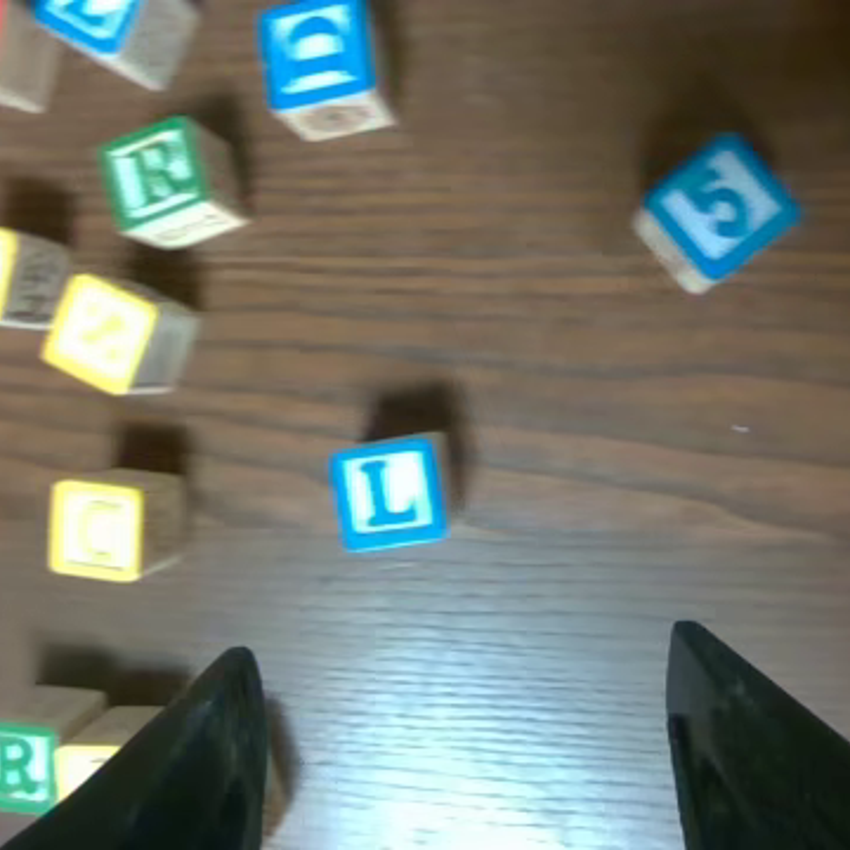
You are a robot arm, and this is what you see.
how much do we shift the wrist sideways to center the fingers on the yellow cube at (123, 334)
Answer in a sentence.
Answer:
The off-center distance of the yellow cube at (123, 334) from the gripper centerline is 99 millimetres left.
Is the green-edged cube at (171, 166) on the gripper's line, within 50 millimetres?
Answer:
No.
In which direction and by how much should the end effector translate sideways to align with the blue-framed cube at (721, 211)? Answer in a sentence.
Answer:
The left/right displacement of the blue-framed cube at (721, 211) relative to the tool tip is 74 millimetres right.
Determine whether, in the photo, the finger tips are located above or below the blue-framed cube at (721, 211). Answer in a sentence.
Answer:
In the photo, the finger tips are below the blue-framed cube at (721, 211).
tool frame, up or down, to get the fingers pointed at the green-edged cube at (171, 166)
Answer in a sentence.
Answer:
For pointing at the green-edged cube at (171, 166), the required vertical shift in the end effector's frame is up.
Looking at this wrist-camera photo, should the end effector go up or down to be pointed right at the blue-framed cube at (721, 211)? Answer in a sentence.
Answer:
Aiming the end effector at the blue-framed cube at (721, 211) requires, in the camera image, a move up.
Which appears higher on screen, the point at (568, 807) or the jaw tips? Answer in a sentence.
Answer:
In the 2D image, the jaw tips appear higher than the point at (568, 807).
